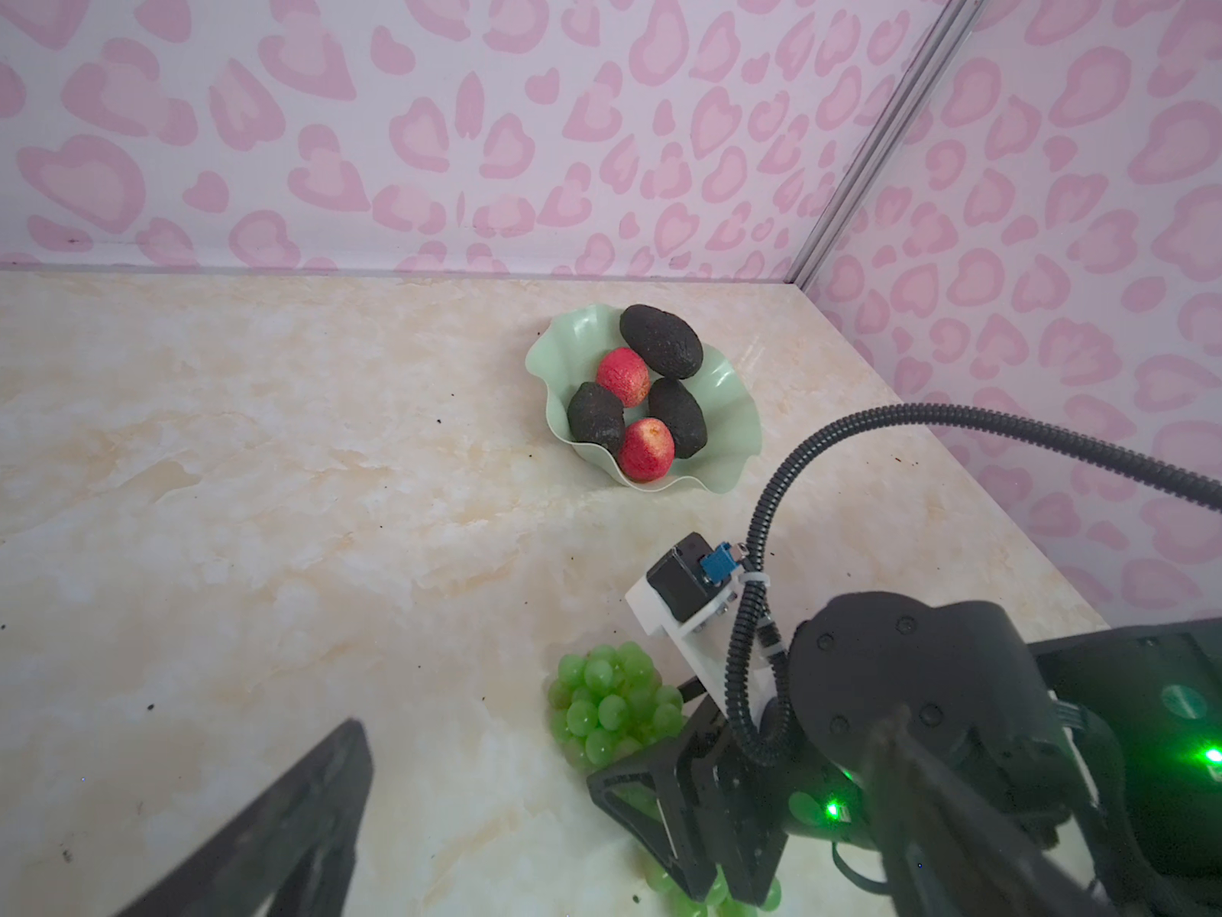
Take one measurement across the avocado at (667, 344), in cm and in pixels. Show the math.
Actual span: about 9.2 cm
Endpoints: (631, 306), (694, 373)
Apparent span = sqrt((694 - 631)^2 + (373 - 306)^2) = 92 px
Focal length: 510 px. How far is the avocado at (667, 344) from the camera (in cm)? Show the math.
Depth = focal length * actual span / apparent span = 510 * 9.2 / 92 = 51.0 cm
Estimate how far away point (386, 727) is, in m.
0.303
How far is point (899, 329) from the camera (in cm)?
80.0
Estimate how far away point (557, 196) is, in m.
0.612
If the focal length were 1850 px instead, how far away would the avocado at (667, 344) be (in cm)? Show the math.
Depth = focal length * actual span / apparent span = 1850 * 9.2 / 92 = 185.0 cm
